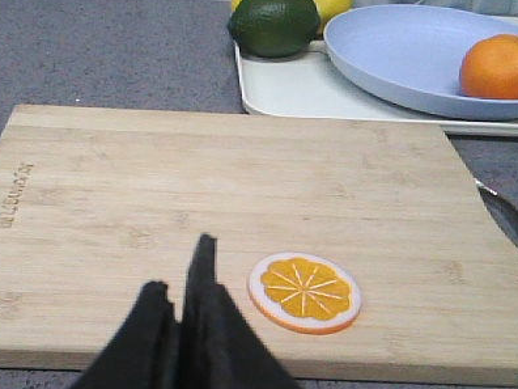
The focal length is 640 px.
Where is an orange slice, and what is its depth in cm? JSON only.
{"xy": [298, 290], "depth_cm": 33.3}
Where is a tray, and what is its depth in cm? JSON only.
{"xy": [301, 87], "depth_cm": 57.7}
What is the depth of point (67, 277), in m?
0.34
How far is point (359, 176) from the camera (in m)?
0.43
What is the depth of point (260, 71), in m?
0.60
